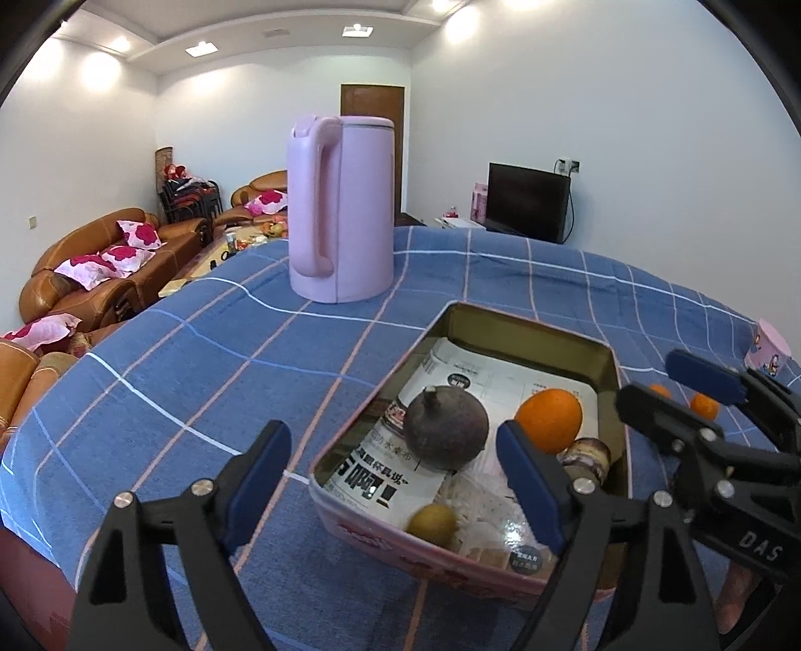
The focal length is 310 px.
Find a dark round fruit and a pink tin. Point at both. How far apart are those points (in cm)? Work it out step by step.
Dark round fruit: at (446, 423), depth ≈ 15.2 cm
Pink tin: at (532, 344), depth ≈ 24.6 cm
Difference in the image plane ≈ 10.2 cm
Depth difference = 24.6 − 15.2 = 9.4 cm
Total distance = √(difference in the image plane² + depth difference²) = √(10.2² + 9.4²) = 13.9 cm
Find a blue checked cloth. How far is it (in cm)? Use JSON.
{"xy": [181, 389], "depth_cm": 20.4}
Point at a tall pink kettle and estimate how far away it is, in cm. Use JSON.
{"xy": [340, 161], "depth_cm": 26.6}
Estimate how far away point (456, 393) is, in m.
0.163
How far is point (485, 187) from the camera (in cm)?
205.4
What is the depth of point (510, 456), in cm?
9.5
